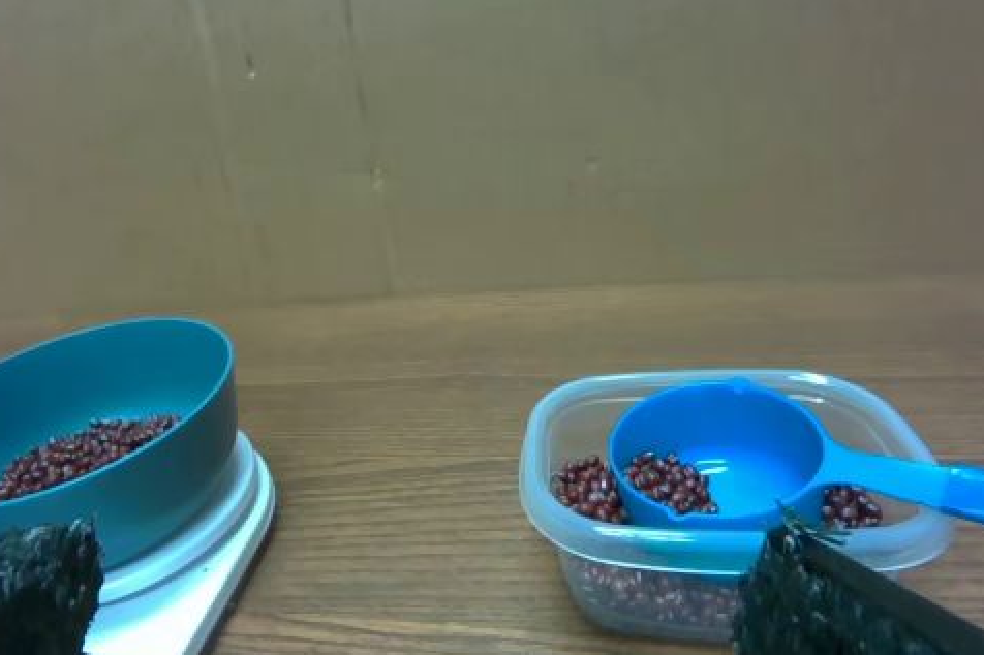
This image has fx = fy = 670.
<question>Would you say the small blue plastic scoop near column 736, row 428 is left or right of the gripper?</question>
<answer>right</answer>
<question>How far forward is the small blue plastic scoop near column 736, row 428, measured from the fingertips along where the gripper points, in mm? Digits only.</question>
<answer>196</answer>
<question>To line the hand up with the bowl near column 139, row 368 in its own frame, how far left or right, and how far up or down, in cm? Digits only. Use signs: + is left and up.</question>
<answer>18.1, -13.1</answer>
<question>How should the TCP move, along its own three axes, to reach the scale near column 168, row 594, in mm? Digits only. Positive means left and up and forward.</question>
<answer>125, -180, 159</answer>
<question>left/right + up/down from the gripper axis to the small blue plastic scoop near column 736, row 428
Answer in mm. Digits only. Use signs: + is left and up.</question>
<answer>-145, -111</answer>
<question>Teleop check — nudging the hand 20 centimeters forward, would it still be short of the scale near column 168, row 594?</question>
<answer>nope</answer>
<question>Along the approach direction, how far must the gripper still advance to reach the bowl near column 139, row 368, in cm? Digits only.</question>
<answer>28.7</answer>
